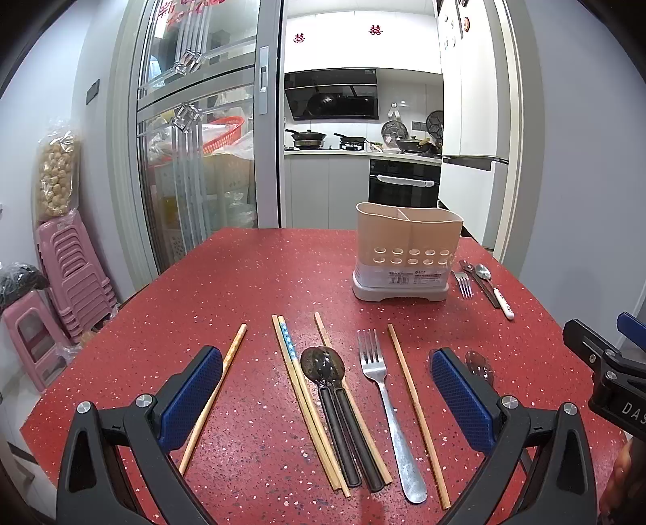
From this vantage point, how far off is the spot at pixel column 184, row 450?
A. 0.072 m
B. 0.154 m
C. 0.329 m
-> B
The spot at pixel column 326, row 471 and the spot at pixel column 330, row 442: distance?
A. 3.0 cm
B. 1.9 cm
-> A
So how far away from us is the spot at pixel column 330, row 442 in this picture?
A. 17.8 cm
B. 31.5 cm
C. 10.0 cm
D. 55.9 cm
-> A
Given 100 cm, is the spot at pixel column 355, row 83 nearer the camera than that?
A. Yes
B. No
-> B
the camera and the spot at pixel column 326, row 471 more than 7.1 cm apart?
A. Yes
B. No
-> A
